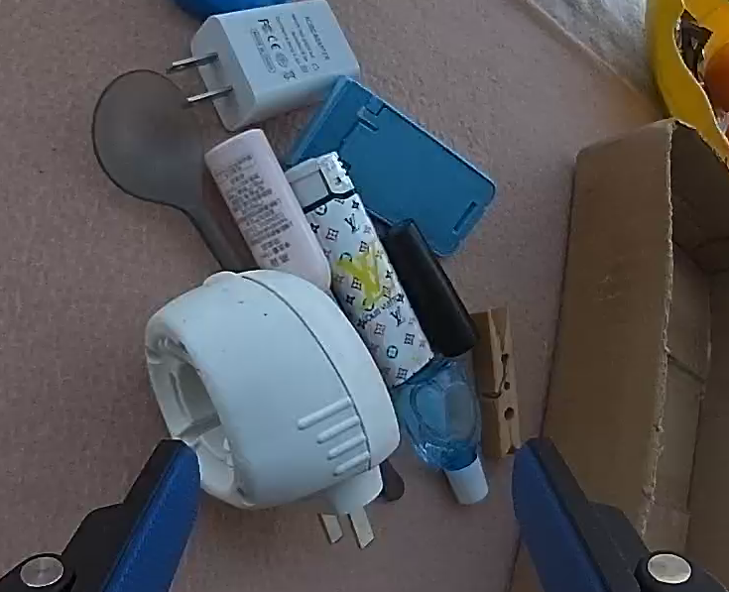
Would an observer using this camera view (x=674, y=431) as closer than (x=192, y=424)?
No

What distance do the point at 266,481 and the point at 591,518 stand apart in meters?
0.073

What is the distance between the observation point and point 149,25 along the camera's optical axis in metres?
0.179

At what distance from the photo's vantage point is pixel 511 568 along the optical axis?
0.771ft

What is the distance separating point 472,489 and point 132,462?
0.122 metres

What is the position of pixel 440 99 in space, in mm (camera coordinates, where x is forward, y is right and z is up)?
(251, 33, 84)

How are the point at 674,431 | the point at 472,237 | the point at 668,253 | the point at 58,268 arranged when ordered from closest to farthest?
the point at 58,268 → the point at 668,253 → the point at 472,237 → the point at 674,431

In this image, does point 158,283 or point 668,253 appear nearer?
point 158,283

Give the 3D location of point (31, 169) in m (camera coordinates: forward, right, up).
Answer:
(0.153, -0.095, 0.036)

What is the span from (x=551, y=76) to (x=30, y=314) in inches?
10.91

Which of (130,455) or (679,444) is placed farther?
(679,444)

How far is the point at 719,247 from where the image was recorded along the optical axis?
0.341 metres

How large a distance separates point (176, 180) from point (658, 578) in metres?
0.159

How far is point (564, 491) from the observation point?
0.303 ft

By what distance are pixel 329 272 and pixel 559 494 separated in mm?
117

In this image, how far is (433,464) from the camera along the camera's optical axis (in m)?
0.215

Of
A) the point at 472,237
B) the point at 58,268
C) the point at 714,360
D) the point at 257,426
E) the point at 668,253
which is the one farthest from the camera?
the point at 714,360

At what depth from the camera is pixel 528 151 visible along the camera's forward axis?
0.281 metres

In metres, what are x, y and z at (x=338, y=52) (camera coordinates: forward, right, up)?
(0.195, -0.009, 0.082)

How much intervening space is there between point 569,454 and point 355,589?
0.102 metres

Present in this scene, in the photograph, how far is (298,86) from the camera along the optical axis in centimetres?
18.4

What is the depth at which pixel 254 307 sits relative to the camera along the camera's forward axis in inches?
5.47

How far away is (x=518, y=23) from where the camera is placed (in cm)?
29.7
